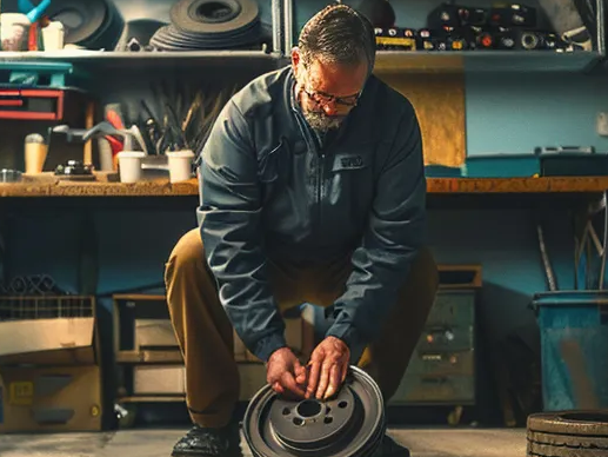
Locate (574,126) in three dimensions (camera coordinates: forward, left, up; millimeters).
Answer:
(5889, -1208, 454)

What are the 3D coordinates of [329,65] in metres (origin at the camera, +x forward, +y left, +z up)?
(3.18, -0.06, 0.39)

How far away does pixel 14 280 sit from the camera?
5.32m

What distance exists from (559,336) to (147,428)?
162cm

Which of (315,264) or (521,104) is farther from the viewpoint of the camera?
(521,104)

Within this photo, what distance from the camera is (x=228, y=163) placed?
11.0ft

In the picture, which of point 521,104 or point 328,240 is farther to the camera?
point 521,104

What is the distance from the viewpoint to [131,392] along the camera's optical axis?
204 inches

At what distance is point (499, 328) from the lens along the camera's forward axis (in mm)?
5776

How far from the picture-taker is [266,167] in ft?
11.1

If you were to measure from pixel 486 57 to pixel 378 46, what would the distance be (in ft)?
1.51

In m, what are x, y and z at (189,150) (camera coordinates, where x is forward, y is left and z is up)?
(5.63, 0.48, 0.33)

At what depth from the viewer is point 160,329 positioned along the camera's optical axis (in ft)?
16.8

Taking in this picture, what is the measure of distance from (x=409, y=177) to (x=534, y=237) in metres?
2.51

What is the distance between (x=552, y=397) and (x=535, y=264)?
3.35 feet

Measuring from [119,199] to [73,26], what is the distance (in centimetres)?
101

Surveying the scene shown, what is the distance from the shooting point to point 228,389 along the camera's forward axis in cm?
347

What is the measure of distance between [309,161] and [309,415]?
68 centimetres

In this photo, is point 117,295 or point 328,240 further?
point 117,295

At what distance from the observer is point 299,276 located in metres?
3.54

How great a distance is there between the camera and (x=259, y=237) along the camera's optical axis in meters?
3.39
